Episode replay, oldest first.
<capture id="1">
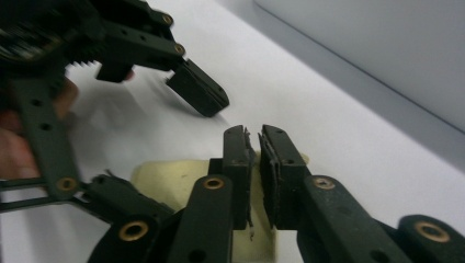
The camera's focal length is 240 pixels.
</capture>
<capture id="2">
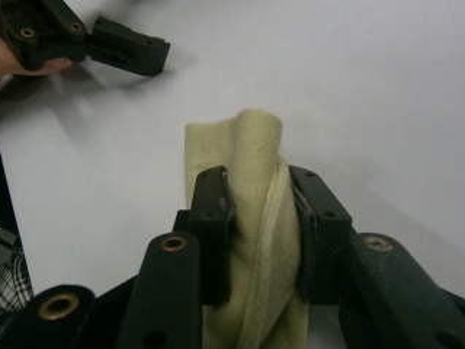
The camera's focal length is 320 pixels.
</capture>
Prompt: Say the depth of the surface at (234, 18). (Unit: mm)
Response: 187

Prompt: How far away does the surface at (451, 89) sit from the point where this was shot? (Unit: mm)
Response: 120

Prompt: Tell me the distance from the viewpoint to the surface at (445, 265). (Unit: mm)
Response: 95

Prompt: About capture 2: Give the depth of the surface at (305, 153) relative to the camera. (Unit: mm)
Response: 130

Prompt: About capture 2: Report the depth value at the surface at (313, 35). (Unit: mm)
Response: 158

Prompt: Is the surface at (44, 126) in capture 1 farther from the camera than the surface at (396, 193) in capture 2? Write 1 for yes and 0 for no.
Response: 0

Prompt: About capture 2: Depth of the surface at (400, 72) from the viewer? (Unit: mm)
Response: 131

